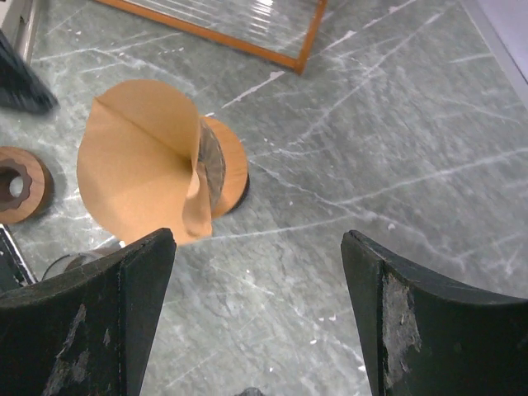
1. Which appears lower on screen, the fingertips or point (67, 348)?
point (67, 348)
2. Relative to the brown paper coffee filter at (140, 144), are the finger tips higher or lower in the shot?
lower
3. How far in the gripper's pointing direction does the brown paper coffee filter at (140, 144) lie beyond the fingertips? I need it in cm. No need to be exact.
about 11 cm
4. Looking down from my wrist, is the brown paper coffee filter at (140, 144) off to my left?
yes
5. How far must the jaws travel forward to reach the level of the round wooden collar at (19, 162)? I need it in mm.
about 210 mm
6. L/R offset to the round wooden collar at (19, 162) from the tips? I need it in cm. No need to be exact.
32 cm left
